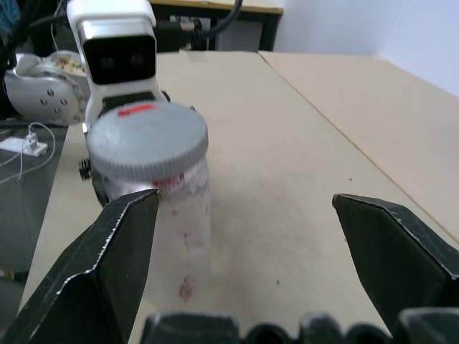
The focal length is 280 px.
Input: What's the distance from my viewpoint to the grey ribbed lid at (144, 141), in cm?
Output: Close to 11.1 centimeters.
Input: How much is the width of the grey ribbed lid at (144, 141), in cm?
Output: The grey ribbed lid at (144, 141): about 4.9 centimeters.
